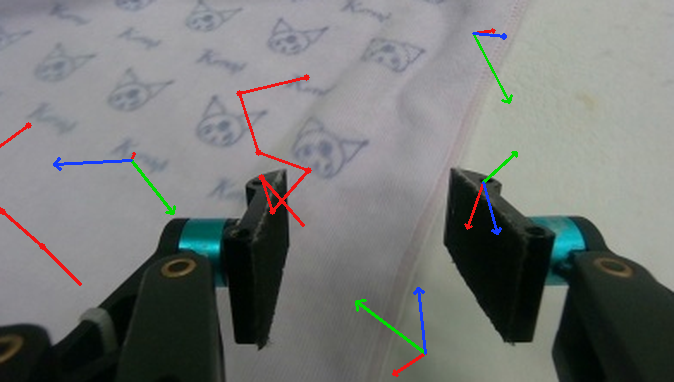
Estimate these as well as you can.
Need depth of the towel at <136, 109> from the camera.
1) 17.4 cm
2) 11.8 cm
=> 1)
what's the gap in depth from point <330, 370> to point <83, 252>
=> 2.5 cm.
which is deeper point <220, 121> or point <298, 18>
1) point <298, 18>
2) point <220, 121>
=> 1)
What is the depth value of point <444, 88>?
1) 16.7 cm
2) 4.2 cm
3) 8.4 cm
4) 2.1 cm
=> 1)
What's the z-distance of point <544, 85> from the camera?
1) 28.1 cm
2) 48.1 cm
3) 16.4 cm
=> 3)
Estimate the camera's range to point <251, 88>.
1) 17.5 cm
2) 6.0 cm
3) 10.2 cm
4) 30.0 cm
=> 1)
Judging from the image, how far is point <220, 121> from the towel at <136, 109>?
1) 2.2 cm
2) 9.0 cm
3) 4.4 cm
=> 3)
